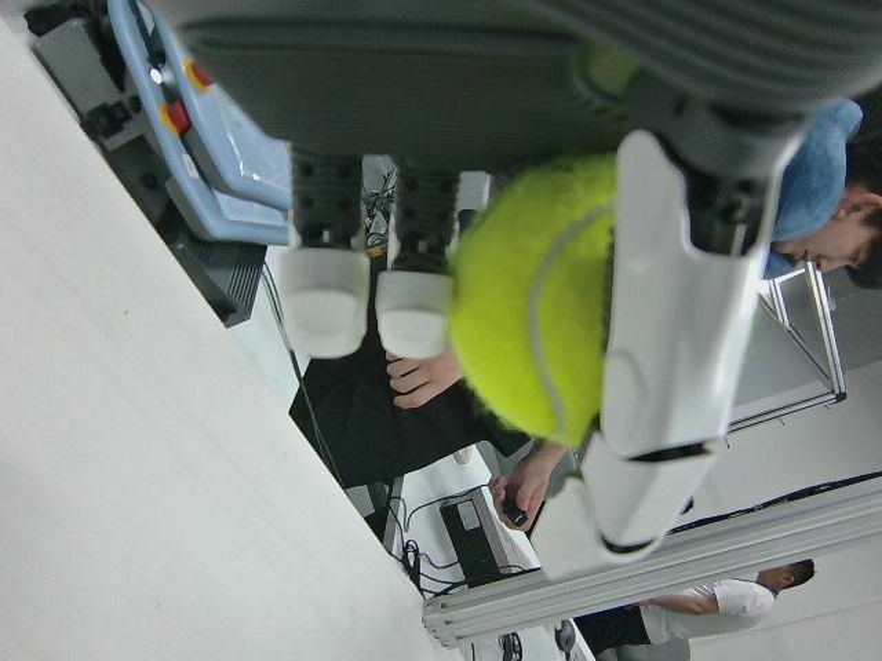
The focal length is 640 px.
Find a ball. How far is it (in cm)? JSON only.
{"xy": [534, 258], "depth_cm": 11.1}
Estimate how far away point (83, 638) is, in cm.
37.3
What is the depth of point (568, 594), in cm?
73.0
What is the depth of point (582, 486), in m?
0.11
